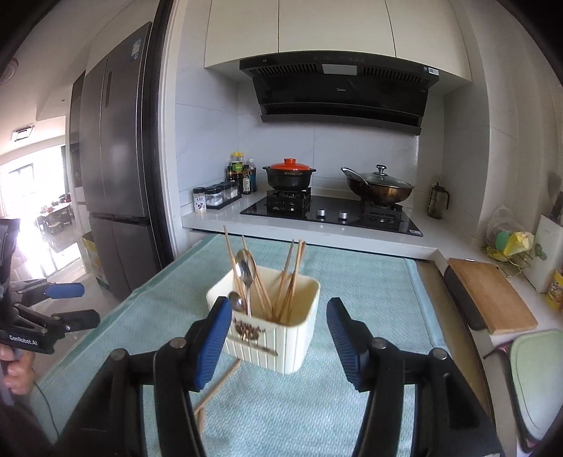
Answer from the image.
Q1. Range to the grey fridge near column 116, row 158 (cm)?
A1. About 80.9 centimetres.

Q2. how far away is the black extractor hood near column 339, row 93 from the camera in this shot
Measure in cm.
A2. About 83.7 centimetres.

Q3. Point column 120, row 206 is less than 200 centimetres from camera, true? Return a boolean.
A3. True

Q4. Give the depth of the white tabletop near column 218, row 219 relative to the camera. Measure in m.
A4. About 0.840 metres.

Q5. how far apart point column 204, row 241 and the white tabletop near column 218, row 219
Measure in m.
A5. About 0.110 metres.

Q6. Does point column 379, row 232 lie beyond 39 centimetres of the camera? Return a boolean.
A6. True

